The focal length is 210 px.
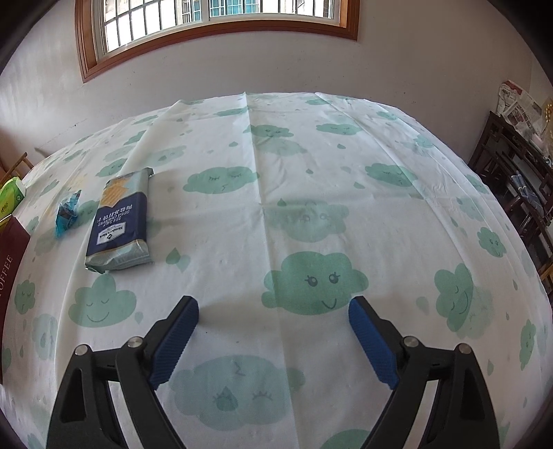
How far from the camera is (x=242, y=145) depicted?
0.236 meters

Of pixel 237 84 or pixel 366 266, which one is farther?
pixel 237 84

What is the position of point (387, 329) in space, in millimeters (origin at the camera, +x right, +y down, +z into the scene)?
(49, 38, 74)

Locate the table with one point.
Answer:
[311, 166]

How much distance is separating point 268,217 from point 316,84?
1.118m

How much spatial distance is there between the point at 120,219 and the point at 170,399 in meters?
0.139

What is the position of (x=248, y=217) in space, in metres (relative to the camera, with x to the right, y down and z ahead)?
(-0.019, -0.016, 0.162)

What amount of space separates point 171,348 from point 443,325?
0.166 m

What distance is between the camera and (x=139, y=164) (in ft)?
0.724

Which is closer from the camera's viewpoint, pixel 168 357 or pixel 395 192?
pixel 168 357

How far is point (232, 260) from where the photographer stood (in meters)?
0.139

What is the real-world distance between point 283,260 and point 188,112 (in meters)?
0.367

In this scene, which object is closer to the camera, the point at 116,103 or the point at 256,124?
the point at 256,124

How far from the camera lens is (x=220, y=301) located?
0.121m

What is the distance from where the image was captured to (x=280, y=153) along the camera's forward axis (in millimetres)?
223

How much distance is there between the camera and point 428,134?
323mm

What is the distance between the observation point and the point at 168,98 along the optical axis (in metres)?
0.858

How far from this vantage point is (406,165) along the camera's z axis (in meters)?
0.223
